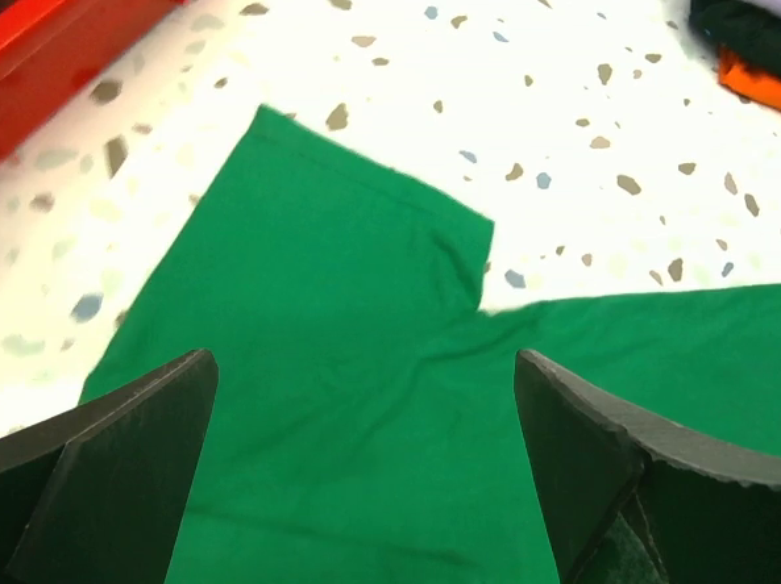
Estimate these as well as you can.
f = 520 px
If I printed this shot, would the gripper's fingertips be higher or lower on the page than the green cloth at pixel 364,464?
Higher.

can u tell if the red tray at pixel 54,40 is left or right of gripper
left

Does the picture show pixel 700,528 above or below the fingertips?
Below.

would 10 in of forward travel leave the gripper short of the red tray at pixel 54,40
No.

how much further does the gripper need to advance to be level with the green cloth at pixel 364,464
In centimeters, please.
2.2

